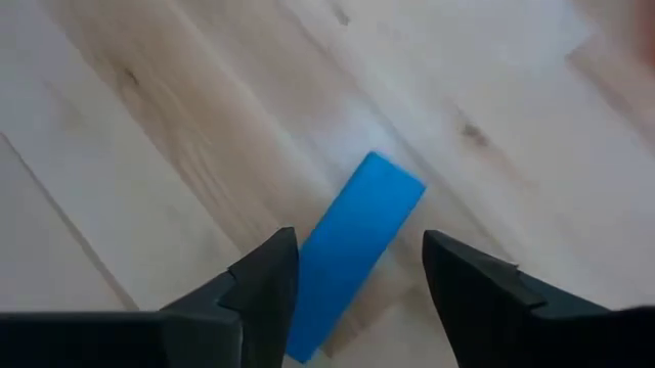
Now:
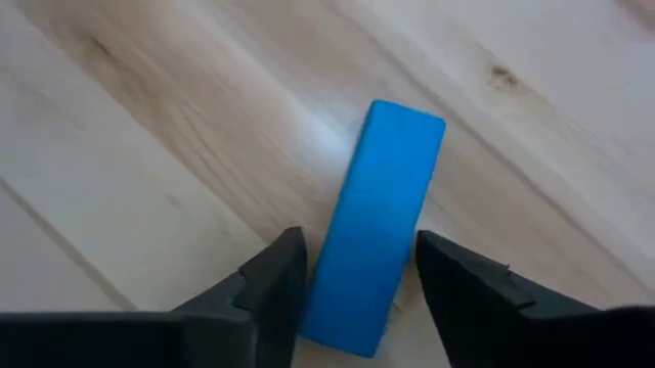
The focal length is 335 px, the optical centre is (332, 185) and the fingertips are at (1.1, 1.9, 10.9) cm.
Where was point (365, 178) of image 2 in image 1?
[344, 213]
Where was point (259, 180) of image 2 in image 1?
[247, 204]
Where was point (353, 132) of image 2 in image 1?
[336, 172]
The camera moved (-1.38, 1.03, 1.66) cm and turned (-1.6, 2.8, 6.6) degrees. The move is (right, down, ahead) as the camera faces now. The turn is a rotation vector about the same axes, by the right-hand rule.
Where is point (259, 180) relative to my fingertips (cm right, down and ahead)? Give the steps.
Match in image 1: (247, 204)
Lens distortion: small
With the camera's turn undone = (247, 204) rotated by (1.6, -2.8, -6.6) degrees = (232, 206)
Shift in x = 232 - 259 = -27 px
Pixels from centre = 232 - 332 = -100 px
Depth = (focal length × move right - pixels from centre × move ahead) / shift = (335 × (-1.38) - (-100) × 1.66) / (-27) = (-462.3 - (-166)) / (-27) = -296.3 / (-27) = 11.0 cm
Right of the camera = (x - centre x) × depth / focal length = (259 - 332) × 11.0 / 335 = -2.4 cm
Down from the camera = (y - centre y) × depth / focal length = (180 - 185) × 11.0 / 335 = -0.2 cm
Offset = (right, down, depth) - fingertips = (-2.4, -0.2, 11.0) - (1.1, 1.9, 10.9) = (-3.5, -2.1, 0.1) cm
Would closing now pinch that exact spot? no
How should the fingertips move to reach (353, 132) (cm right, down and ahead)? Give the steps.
Match in image 1: (336, 172)
Lens distortion: small
With the camera's turn undone = (336, 172) rotated by (1.6, -2.8, -6.6) degrees = (318, 163)
Shift in x = 318 - 353 = -35 px
Pixels from centre = 318 - 332 = -14 px
Depth = (focal length × move right - pixels from centre × move ahead) / shift = (335 × (-1.38) - (-14) × 1.66) / (-35) = (-462.3 - (-23.24)) / (-35) = -439.06 / (-35) = 12.5 cm
Right of the camera = (x - centre x) × depth / focal length = (353 - 332) × 12.5 / 335 = 0.8 cm
Down from the camera = (y - centre y) × depth / focal length = (132 - 185) × 12.5 / 335 = -2.0 cm
Offset = (right, down, depth) - fingertips = (0.8, -2.0, 12.5) - (1.1, 1.9, 10.9) = (-0.3, -3.9, 1.6) cm
Would closing now pinch that exact spot? no
